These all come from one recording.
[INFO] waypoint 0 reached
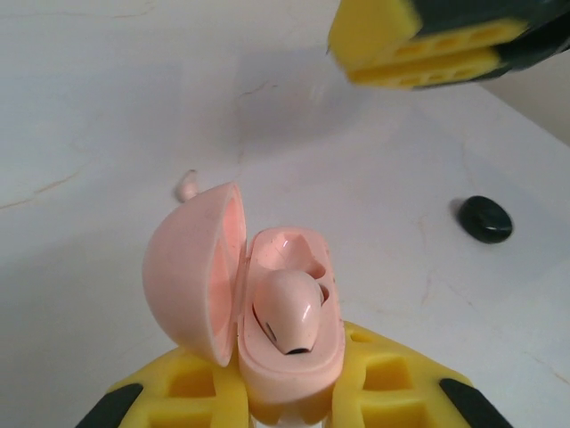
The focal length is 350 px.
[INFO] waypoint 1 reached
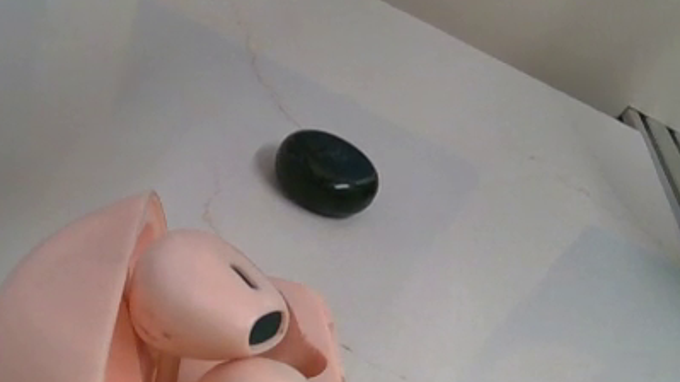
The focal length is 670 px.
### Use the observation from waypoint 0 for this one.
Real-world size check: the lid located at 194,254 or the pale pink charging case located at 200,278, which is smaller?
lid

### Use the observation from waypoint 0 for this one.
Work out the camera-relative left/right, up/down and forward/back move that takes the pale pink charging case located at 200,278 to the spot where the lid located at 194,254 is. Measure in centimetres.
0.2 left, 0.3 up and 0.4 forward

